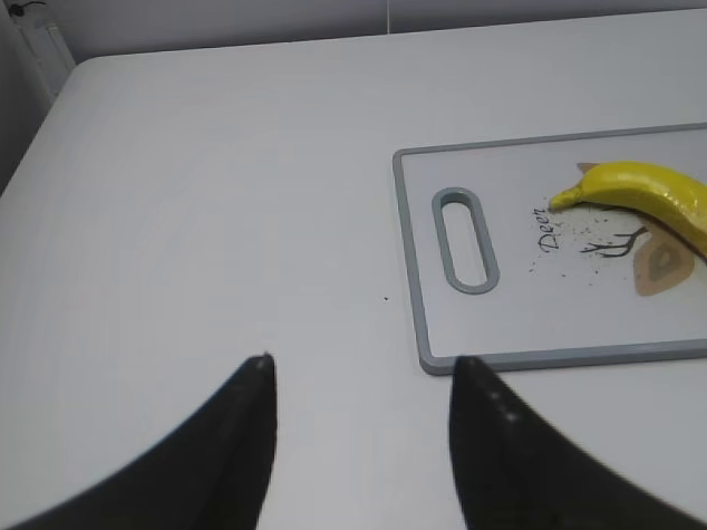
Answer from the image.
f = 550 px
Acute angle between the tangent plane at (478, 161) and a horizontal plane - 0°
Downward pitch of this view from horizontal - 51°
